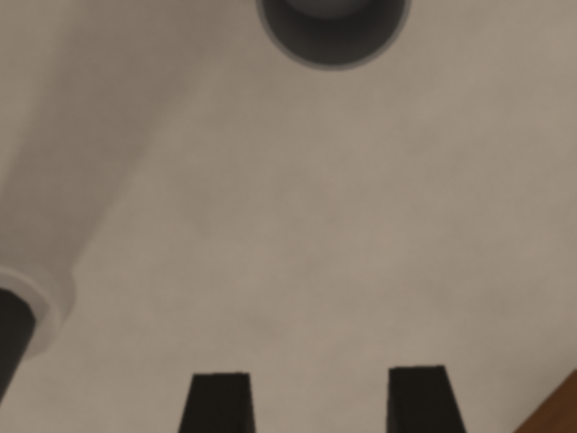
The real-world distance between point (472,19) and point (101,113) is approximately 9.3 inches.
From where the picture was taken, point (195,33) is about 17.0 inches away.
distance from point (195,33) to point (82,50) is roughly 2.7 inches
